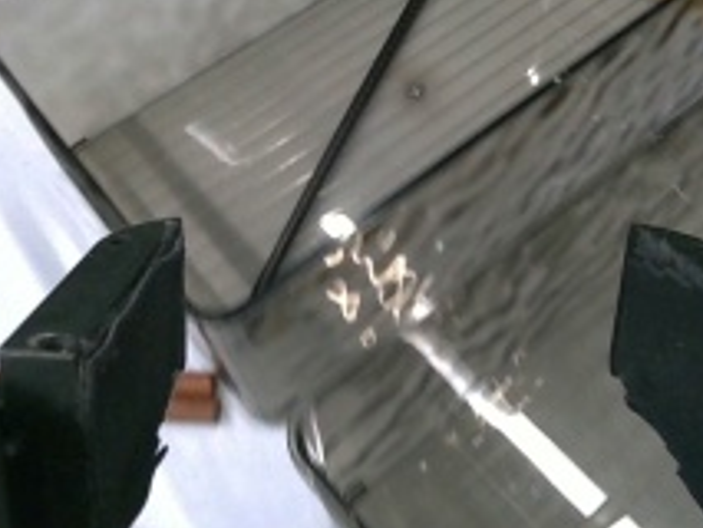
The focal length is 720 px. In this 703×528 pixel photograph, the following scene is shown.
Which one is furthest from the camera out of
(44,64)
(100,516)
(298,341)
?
(44,64)

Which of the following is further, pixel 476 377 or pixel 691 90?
pixel 691 90

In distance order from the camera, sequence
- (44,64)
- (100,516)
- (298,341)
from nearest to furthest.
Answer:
1. (100,516)
2. (298,341)
3. (44,64)

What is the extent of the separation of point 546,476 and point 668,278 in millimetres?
134

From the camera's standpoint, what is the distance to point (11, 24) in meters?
0.24

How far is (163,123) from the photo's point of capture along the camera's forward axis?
0.29 meters

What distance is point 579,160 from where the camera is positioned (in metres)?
0.24

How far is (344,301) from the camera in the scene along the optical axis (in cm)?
18.5

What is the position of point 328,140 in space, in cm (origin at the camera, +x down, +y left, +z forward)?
(-4.9, 0.9, 27.8)

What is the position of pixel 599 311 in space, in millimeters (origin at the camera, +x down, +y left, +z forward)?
(15, -80, 235)

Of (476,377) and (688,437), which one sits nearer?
(688,437)

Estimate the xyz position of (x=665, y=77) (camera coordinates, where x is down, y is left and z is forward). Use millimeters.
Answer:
(-62, -105, 239)

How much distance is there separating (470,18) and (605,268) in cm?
13.5

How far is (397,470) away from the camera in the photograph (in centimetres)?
21.3

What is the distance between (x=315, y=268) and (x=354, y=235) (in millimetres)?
12

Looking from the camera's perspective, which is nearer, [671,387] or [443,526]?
[671,387]

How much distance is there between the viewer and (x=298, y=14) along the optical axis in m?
0.32

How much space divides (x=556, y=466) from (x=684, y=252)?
0.452ft

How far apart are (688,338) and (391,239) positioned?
0.10 meters

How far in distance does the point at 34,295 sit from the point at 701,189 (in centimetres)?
24.0

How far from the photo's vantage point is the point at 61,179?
28.2cm

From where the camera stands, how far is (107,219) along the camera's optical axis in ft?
0.59

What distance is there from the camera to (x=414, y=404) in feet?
0.67
